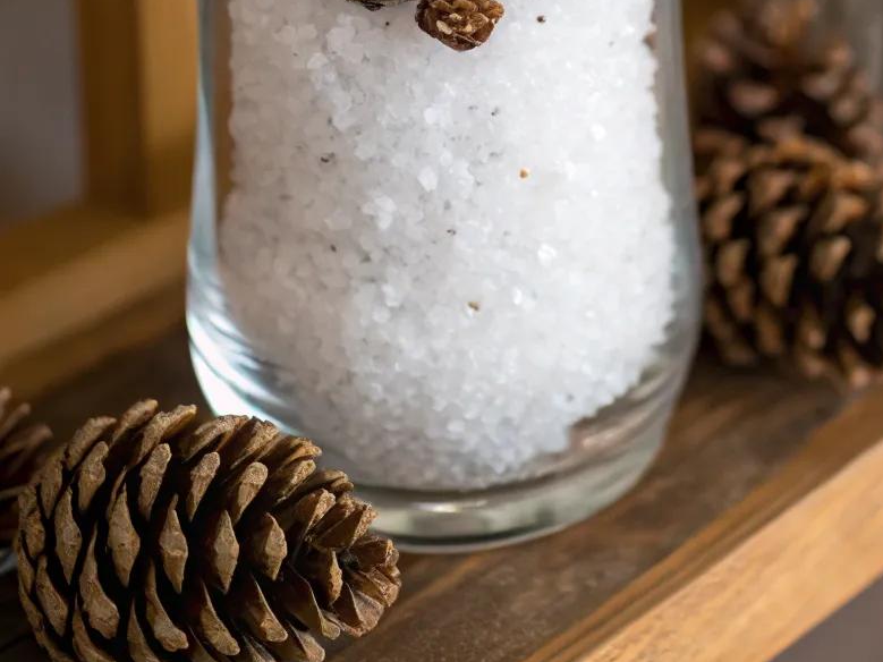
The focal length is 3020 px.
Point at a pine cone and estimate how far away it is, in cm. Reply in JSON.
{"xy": [194, 552], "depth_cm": 57.1}
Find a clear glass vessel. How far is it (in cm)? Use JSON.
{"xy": [413, 146], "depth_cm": 58.1}
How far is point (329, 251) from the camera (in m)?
0.596
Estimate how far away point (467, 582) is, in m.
0.624
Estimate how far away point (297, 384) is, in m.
0.613
